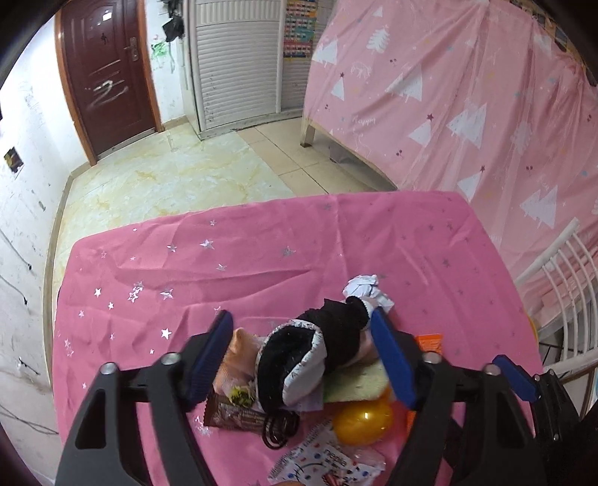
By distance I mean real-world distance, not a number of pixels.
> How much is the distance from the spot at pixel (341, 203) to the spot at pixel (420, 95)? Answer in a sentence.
The direct distance between the spot at pixel (341, 203) and the spot at pixel (420, 95) works out to 105.3 cm.
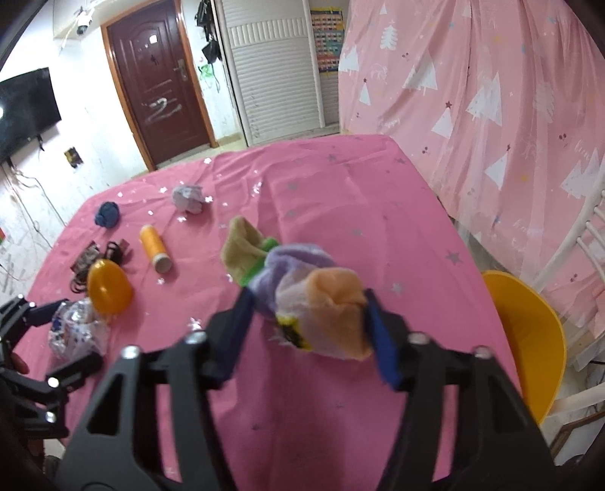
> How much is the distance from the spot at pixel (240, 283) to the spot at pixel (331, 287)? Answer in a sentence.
The direct distance between the spot at pixel (240, 283) and the spot at pixel (331, 287) works out to 6.6 cm.
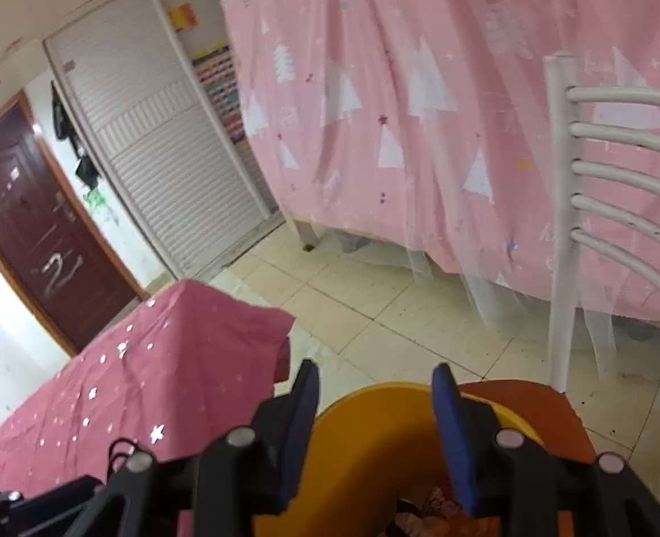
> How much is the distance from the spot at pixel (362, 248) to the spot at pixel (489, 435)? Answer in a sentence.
The direct distance between the spot at pixel (362, 248) and the spot at pixel (489, 435) works out to 160.5 cm.
